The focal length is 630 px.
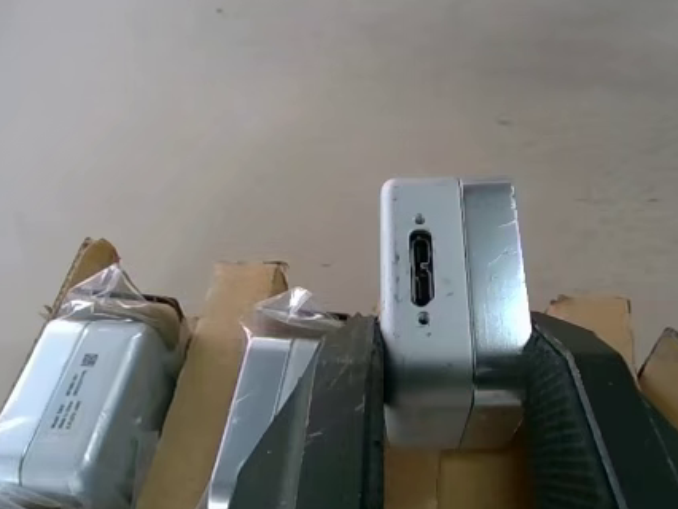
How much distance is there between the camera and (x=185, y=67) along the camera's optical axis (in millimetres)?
275

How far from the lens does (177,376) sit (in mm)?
147

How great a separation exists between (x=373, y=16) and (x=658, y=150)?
0.14 meters

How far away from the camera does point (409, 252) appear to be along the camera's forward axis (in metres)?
0.10

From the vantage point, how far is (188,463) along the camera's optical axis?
0.437ft

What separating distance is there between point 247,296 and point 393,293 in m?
0.07

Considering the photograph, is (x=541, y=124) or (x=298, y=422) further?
(x=541, y=124)

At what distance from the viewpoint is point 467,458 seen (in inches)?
4.83

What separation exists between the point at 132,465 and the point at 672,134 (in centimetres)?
21.6

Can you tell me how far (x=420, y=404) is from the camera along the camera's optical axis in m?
0.09

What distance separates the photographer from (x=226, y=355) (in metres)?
0.15

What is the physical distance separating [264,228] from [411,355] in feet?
0.44

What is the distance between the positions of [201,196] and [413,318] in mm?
153

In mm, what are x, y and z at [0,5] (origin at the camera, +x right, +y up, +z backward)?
(-161, 119, -316)

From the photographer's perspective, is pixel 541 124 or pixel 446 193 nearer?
pixel 446 193

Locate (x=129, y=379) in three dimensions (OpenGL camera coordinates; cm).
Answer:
(-4.5, -2.7, -13.6)

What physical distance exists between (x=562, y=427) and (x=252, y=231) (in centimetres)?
15.7

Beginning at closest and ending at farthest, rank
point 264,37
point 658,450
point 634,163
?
point 658,450 < point 634,163 < point 264,37

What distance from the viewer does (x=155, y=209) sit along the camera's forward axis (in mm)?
226

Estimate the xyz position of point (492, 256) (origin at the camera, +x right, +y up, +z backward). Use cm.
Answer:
(2.3, 0.0, -9.4)

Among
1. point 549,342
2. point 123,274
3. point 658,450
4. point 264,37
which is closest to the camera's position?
point 658,450

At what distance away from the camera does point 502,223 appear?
0.10m
